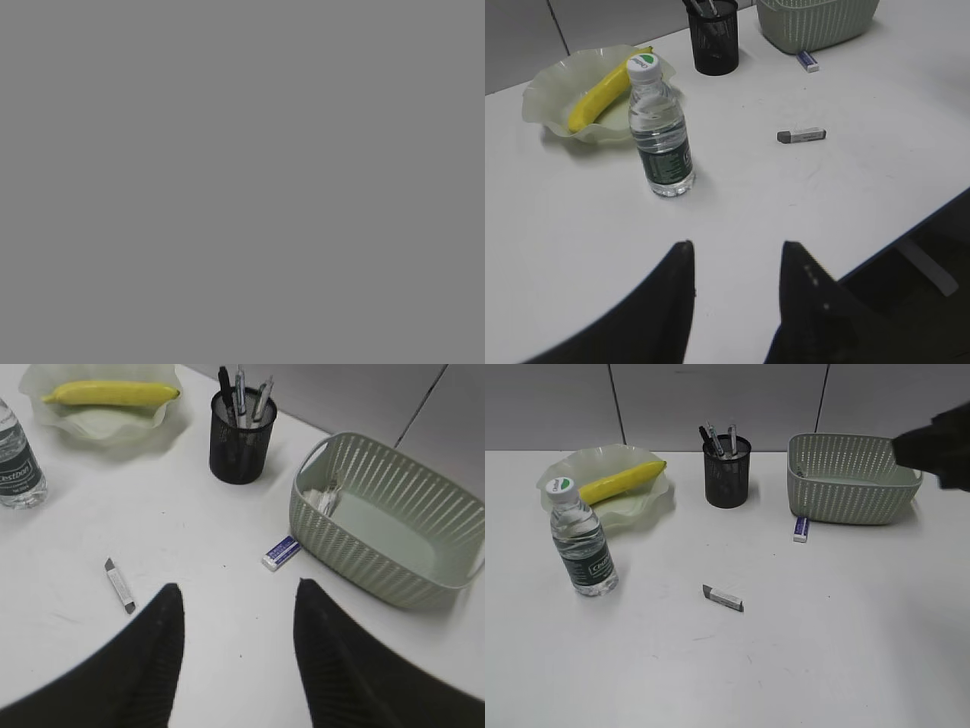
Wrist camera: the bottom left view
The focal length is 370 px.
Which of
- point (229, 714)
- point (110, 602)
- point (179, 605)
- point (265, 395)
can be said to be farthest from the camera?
point (265, 395)

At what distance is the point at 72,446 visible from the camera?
50.3 cm

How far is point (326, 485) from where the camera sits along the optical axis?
499 mm

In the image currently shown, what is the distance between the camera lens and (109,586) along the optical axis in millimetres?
411

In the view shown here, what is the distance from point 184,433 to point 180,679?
0.339 metres

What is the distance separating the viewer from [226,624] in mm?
401

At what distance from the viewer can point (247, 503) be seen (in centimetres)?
48.7

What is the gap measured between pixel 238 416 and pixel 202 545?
6.65 inches

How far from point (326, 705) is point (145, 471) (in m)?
0.452

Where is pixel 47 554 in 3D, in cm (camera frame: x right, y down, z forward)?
(-21.6, 0.9, 42.1)

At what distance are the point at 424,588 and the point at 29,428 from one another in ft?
1.726

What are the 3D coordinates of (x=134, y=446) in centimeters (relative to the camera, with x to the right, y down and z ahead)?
(-14.9, -13.8, 51.6)

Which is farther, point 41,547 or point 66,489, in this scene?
point 66,489

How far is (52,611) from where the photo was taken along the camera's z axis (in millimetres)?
390

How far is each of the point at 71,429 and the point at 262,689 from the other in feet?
1.300

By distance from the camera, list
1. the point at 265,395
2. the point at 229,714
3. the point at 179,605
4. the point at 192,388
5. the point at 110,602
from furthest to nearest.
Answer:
the point at 192,388 > the point at 265,395 > the point at 110,602 > the point at 229,714 > the point at 179,605

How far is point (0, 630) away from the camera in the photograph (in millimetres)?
376

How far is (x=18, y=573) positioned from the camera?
0.407m

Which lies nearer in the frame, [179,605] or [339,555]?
[179,605]

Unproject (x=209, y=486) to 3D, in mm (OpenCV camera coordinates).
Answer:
(-44, -78, 495)

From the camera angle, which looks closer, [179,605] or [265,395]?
[179,605]

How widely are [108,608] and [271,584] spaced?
17.7 centimetres

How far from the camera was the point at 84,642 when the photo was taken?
378 mm
